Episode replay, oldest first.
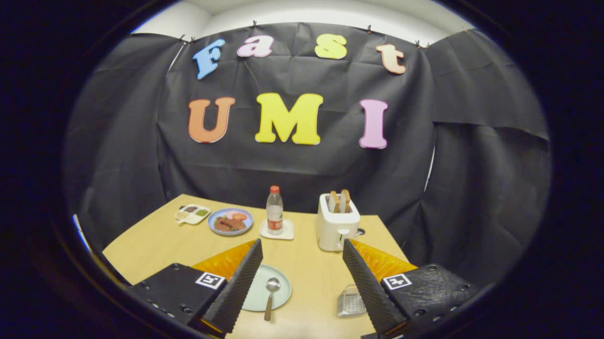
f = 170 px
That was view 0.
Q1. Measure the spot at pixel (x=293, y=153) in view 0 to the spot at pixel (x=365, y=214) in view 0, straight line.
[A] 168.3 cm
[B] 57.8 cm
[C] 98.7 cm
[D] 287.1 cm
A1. B

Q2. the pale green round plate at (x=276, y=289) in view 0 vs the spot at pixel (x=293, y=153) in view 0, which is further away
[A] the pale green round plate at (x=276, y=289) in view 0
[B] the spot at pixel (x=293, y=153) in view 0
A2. B

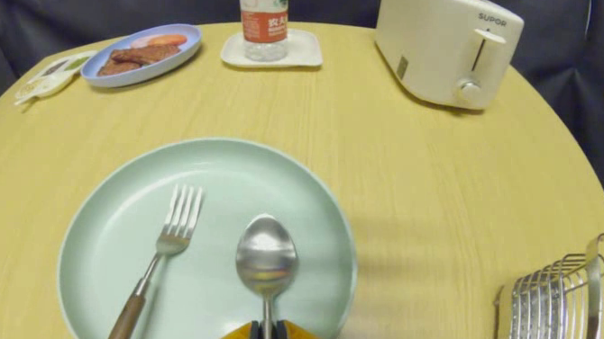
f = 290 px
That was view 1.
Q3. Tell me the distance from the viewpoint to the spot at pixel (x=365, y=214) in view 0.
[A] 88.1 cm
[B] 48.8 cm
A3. A

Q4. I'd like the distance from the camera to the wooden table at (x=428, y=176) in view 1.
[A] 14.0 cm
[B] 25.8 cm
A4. B

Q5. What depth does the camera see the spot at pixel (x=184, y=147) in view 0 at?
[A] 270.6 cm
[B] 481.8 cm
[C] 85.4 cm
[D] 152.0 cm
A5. C

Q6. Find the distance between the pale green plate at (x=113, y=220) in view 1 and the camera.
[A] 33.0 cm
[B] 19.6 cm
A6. B

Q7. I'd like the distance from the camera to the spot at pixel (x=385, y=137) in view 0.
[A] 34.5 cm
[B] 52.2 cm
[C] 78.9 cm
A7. C

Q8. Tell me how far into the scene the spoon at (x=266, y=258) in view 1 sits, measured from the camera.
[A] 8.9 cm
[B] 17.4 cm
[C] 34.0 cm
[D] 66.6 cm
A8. B

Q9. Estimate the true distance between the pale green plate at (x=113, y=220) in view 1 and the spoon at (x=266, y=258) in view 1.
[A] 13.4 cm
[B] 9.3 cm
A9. A

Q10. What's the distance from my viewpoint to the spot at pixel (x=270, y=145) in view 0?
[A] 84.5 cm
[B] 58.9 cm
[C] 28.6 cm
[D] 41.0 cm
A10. A

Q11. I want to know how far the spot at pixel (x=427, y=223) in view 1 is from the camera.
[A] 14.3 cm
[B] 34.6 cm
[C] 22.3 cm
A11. C

